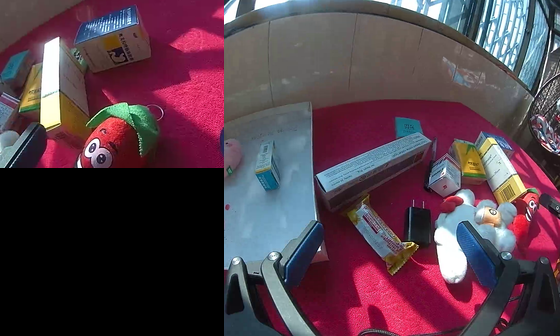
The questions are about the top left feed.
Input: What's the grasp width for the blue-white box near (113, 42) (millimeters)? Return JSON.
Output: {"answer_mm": 82}
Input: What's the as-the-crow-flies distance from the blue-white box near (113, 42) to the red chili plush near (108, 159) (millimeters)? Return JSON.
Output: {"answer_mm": 139}
